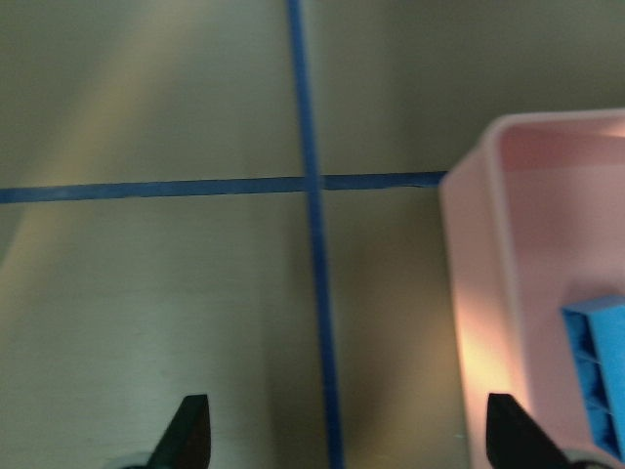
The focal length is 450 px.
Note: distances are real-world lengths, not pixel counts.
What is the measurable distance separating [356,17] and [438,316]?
0.212 meters

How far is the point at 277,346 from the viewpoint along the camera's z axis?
302mm

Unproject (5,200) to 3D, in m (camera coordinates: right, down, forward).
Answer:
(-0.204, -0.023, 0.297)

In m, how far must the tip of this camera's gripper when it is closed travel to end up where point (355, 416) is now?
0.157

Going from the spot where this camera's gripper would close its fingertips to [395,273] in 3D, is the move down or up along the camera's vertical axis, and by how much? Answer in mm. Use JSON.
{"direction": "up", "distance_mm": 33}

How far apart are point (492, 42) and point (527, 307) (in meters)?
0.183

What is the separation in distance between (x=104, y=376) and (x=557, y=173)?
0.332m

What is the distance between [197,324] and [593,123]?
0.833 ft

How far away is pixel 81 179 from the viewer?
11.83 inches

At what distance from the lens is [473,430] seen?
0.295 metres

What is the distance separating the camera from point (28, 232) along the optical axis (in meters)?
0.298

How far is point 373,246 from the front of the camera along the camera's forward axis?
305mm

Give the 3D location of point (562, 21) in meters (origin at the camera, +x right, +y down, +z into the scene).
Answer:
(0.173, -0.151, 0.315)

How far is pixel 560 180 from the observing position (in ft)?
1.008

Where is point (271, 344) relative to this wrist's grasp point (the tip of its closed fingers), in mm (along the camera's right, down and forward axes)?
(-41, 15, 142)

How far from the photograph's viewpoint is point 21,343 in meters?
0.297

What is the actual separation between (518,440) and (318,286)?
19.0 cm

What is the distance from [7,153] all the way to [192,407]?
257 millimetres

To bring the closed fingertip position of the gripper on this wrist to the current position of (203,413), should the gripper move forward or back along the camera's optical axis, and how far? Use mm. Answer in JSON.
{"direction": "back", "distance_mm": 22}

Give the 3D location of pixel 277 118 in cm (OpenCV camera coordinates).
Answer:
(-2.5, -8.0, 30.7)

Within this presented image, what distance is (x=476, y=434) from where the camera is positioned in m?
0.292

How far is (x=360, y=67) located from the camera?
1.016 ft
